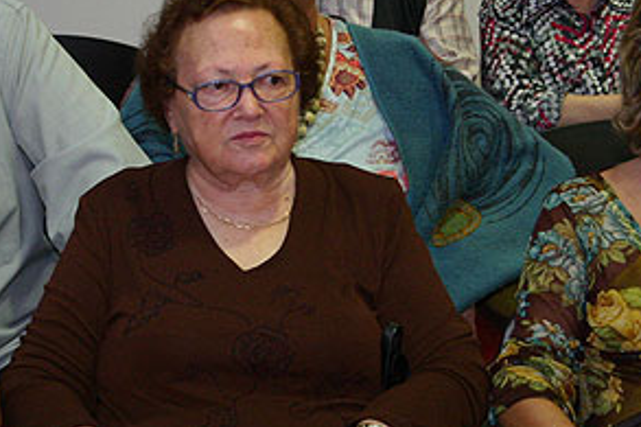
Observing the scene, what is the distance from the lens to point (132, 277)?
2.23m

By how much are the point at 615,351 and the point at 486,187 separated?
1.71 feet

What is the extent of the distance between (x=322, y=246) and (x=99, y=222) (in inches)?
13.9

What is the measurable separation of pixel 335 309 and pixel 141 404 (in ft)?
1.08

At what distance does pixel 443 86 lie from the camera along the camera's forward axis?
9.04 ft

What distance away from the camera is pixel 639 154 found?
2.46m

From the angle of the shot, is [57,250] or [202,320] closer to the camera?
[202,320]

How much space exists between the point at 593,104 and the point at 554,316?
1461 mm

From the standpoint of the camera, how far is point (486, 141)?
8.85 feet

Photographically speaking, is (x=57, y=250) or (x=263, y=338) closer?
(x=263, y=338)

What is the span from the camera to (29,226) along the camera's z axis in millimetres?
2679

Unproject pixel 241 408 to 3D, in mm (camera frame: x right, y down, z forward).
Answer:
(-118, 290, 2174)

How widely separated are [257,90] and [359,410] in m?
0.51

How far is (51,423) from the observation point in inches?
83.1

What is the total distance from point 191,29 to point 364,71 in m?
0.57

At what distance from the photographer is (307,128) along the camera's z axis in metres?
2.75

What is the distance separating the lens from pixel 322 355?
2.18m

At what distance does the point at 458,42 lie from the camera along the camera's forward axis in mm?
3746

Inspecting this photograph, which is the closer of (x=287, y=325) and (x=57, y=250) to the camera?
(x=287, y=325)

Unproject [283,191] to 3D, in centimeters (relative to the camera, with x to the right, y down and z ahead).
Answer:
(-6, -4, 232)

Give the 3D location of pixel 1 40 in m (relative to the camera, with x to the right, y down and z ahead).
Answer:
(-0.59, -0.32, 2.64)
